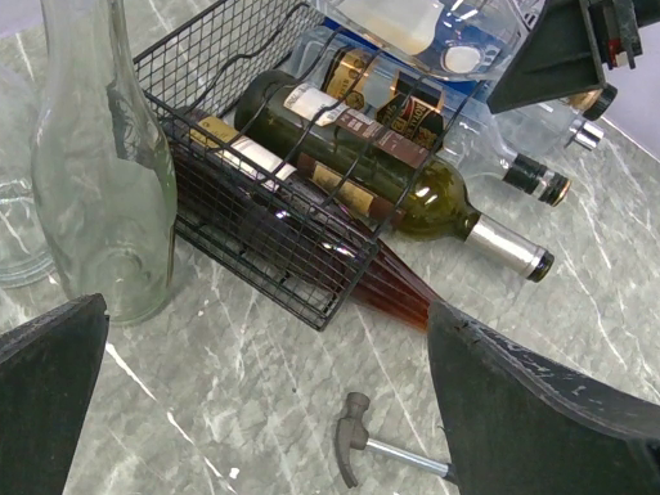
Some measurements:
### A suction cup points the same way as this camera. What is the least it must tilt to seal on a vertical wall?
57 deg.

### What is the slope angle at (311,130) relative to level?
37 deg.

